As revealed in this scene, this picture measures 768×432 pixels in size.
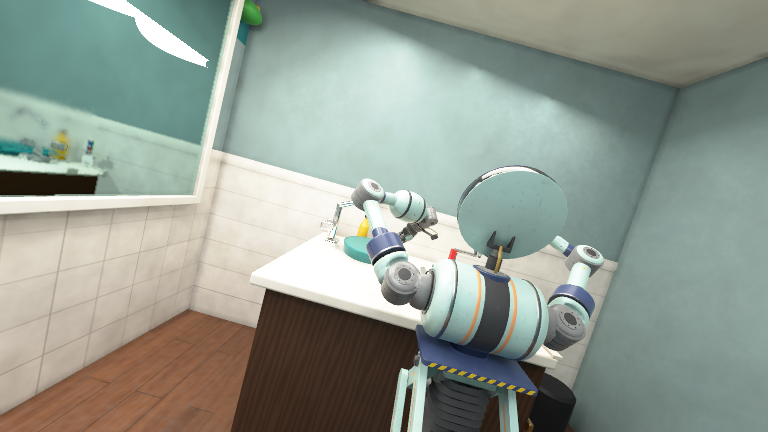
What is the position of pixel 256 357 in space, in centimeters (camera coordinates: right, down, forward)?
(-51.4, 57.1, 113.4)

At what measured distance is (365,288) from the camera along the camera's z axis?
1.214 m

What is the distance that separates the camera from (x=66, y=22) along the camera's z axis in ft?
3.323

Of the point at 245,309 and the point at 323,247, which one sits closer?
the point at 323,247

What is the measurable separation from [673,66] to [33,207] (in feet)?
11.093

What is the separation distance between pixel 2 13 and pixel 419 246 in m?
2.109

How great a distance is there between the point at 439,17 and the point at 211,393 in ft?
9.011

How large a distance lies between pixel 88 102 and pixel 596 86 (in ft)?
9.519

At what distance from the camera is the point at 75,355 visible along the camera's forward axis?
4.667 feet

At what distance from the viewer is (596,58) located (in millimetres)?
1933

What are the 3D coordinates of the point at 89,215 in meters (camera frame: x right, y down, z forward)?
(-1.362, -0.002, 1.301)

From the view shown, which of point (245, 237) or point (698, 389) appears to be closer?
point (698, 389)

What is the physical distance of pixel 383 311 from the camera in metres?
1.053

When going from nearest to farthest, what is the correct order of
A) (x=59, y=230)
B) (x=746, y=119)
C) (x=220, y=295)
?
1. (x=59, y=230)
2. (x=746, y=119)
3. (x=220, y=295)

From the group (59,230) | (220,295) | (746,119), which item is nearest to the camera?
(59,230)

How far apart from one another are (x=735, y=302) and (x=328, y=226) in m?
2.124

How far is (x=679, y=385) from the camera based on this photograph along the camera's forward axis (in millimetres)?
1515

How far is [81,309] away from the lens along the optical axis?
1.387m

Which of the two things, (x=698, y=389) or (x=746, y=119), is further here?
(x=746, y=119)

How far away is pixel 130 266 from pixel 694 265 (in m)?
3.211

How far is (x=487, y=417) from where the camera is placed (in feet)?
3.695

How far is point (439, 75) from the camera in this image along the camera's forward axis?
2.041m

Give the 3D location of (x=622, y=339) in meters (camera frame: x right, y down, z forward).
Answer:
(1.616, 0.837, 1.905)
